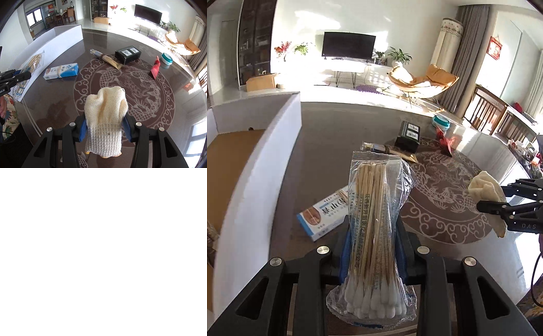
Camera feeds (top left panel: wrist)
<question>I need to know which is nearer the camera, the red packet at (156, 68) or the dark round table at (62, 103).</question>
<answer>the dark round table</answer>
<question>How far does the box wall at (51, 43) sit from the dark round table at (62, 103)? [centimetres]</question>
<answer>about 27.6 centimetres</answer>
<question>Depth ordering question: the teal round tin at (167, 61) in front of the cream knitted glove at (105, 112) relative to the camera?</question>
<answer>nope</answer>
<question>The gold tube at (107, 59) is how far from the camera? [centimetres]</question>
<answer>about 28.4 centimetres</answer>
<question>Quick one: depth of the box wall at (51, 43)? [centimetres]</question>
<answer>about 26.0 centimetres</answer>
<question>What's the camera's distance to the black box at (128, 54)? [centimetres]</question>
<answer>about 27.3 centimetres</answer>
